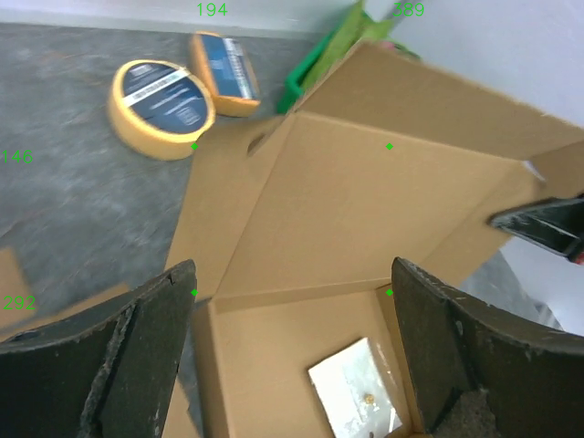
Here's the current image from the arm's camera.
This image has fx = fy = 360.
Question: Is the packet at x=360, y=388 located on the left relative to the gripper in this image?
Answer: No.

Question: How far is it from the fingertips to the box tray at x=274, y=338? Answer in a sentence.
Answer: I'd put it at 26.3 cm.

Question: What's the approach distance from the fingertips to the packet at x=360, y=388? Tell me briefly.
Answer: Estimated 3.8 cm.

